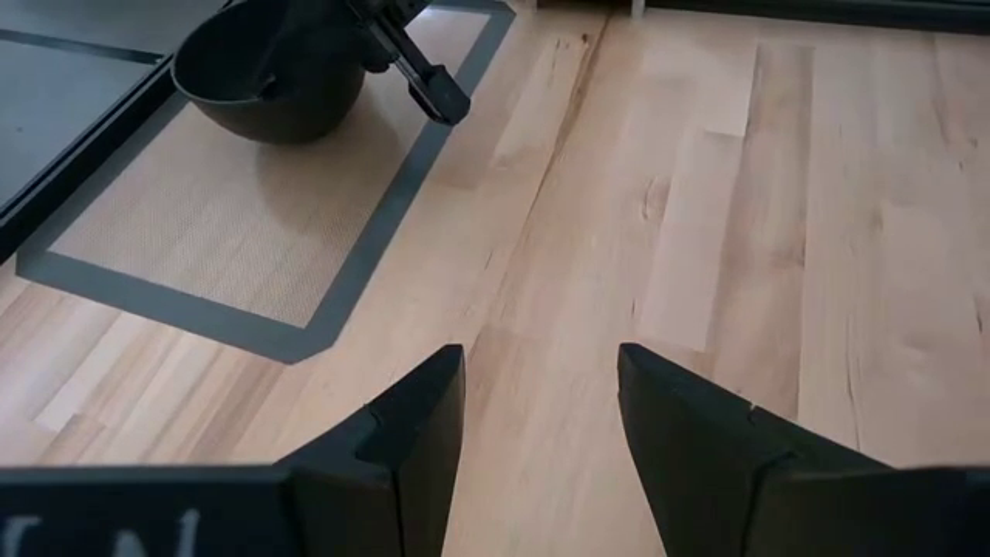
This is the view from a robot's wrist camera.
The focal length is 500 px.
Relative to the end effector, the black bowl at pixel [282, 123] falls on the left.
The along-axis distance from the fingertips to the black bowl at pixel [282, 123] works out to 28.4 cm.
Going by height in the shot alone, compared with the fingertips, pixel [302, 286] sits higher.
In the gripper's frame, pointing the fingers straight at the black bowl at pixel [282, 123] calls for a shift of 16.9 cm left and 4.1 cm up.
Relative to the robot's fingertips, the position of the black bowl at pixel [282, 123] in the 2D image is higher.
